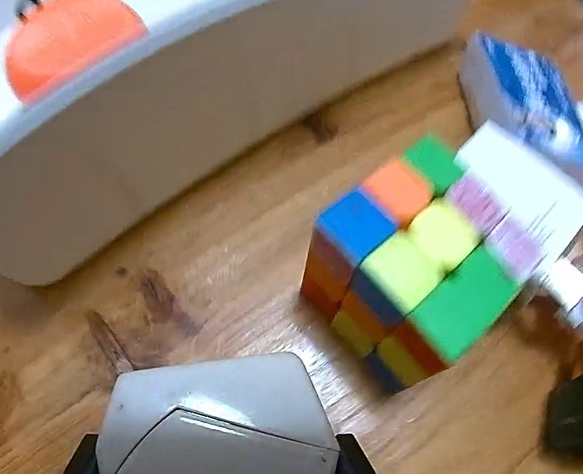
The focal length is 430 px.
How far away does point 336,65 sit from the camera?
0.609ft

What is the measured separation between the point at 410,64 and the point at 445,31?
33 mm

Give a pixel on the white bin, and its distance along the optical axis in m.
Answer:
[102, 124], 0.118 m

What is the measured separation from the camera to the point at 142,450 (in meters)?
0.09

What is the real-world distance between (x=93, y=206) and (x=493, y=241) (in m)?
0.13

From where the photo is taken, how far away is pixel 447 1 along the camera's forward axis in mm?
202

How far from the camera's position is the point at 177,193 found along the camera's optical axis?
17.7 cm

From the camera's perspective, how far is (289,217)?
0.586 feet

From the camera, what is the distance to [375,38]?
18.8cm

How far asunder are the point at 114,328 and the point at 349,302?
90mm

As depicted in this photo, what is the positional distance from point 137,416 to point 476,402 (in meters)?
0.13

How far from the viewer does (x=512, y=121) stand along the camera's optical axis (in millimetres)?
174

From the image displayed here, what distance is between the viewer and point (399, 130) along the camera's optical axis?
0.21 metres

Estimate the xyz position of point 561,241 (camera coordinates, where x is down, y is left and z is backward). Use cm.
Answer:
(-0.4, -9.5, -12.9)

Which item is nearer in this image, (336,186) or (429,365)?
(429,365)

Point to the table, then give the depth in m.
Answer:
(47, 370), 0.142 m

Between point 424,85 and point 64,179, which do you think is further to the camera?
point 424,85

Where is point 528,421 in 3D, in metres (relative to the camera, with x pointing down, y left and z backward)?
(0.068, -0.101, -0.145)

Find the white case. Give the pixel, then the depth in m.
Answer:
[221,438], 0.089 m
